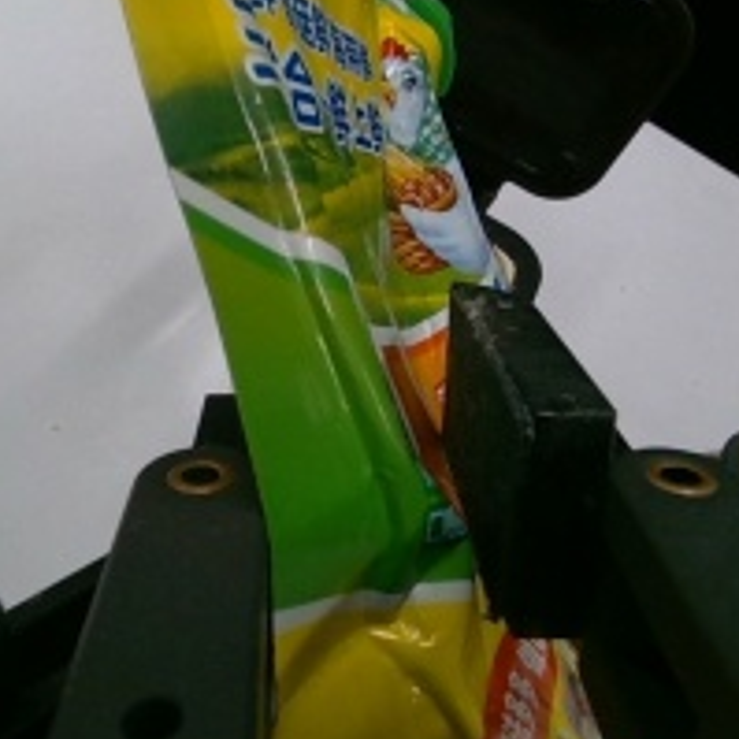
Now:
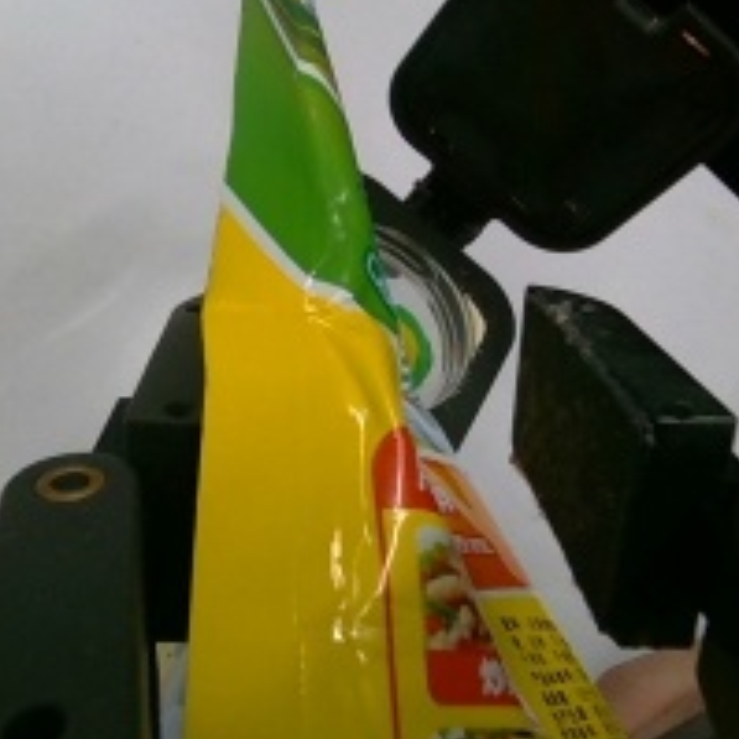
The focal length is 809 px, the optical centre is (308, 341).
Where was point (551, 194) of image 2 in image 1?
[549, 149]
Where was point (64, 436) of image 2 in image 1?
[166, 431]
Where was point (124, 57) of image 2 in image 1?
hidden
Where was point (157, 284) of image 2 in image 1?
hidden
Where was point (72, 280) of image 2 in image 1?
[152, 303]
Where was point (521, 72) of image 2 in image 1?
[505, 50]
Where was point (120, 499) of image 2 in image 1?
on the gripper
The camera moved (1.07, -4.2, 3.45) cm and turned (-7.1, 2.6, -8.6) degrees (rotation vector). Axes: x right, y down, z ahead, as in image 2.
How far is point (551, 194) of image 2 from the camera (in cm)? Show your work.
Same point in image 1: (549, 149)
Lens distortion: small
With the camera's turn undone = (549, 149) rotated by (7.1, -2.6, 8.6) degrees = (551, 80)
Shift in y = 80 − 194 = -114 px
Pixels from centre = 80 − 341 = -261 px
Depth = (focal length × move down − pixels from centre × move ahead) / shift = (809 × (-4.2) − (-261) × 3.45) / (-114) = (-3397.8 − (-900.45)) / (-114) = -2497.35 / (-114) = 21.9 cm
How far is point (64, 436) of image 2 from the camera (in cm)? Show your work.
Same point in image 1: (166, 431)
Lens distortion: small
With the camera's turn undone = (166, 431) rotated by (7.1, -2.6, 8.6) degrees = (124, 306)
Shift in y = 306 − 436 = -130 px
Pixels from centre = 306 − 341 = -35 px
Depth = (focal length × move down − pixels from centre × move ahead) / shift = (809 × (-4.2) − (-35) × 3.45) / (-130) = (-3397.8 − (-120.75)) / (-130) = -3277.05 / (-130) = 25.2 cm
